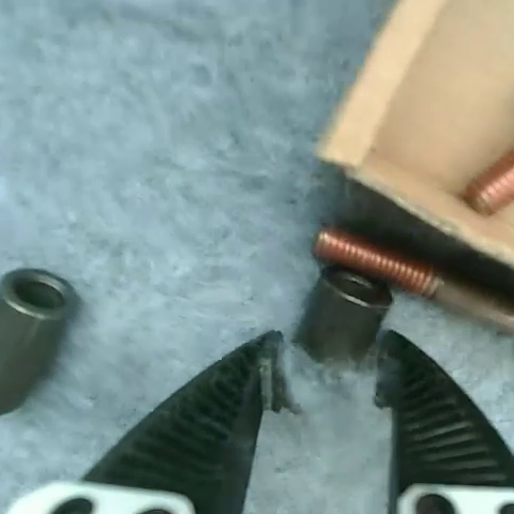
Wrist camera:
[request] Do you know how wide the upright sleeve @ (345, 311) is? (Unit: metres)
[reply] 0.018 metres
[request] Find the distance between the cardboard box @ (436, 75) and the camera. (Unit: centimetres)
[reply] 10.1 centimetres
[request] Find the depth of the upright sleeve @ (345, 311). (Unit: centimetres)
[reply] 10.8 centimetres
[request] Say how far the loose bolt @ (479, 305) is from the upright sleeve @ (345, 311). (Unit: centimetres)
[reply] 3.1 centimetres
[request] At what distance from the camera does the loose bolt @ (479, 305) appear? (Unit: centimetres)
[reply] 11.0 centimetres
